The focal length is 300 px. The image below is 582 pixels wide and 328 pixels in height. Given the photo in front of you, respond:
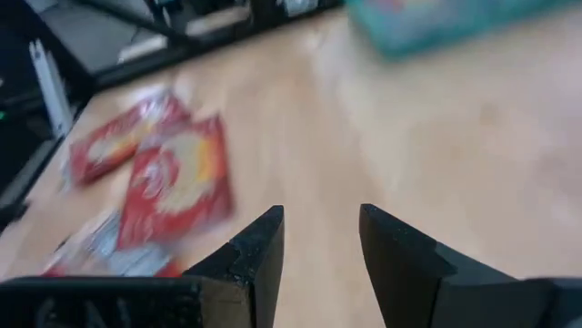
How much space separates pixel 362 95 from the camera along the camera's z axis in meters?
0.318

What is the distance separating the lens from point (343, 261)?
202 millimetres

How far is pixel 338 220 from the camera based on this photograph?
0.224m

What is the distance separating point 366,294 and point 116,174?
0.313 meters

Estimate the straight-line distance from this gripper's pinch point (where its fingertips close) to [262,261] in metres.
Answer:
0.047

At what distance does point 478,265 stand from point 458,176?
0.591 ft

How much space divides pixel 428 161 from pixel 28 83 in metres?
0.736

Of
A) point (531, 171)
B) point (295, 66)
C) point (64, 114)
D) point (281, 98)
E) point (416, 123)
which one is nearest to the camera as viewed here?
point (531, 171)

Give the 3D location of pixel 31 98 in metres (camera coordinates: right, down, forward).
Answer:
(-0.505, -0.129, 0.560)

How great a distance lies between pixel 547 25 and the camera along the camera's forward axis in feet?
1.002

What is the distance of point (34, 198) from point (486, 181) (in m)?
0.495

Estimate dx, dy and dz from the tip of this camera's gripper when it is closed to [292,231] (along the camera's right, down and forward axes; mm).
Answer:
(-11, 33, 120)

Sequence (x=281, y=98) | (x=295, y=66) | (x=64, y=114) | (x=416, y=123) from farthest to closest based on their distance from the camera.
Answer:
1. (x=64, y=114)
2. (x=295, y=66)
3. (x=281, y=98)
4. (x=416, y=123)

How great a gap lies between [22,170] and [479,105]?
58.5 centimetres

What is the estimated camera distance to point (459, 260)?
64 mm

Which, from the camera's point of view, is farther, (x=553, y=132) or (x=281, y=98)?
(x=281, y=98)

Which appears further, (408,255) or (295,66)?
(295,66)

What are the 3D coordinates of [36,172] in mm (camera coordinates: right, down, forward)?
(-361, 10, 409)

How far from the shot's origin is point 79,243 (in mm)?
272

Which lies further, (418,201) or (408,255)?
(418,201)

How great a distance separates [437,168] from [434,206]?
0.036m

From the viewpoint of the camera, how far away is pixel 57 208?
338mm

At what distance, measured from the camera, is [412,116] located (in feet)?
0.904

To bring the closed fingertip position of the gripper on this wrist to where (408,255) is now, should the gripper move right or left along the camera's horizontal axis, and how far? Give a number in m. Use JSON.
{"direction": "right", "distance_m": 0.017}

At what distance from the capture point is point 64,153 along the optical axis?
395mm

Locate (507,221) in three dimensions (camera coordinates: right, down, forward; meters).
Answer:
(0.140, 0.036, 0.189)

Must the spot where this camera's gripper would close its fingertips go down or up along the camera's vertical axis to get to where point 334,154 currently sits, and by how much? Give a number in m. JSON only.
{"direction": "up", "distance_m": 0.029}
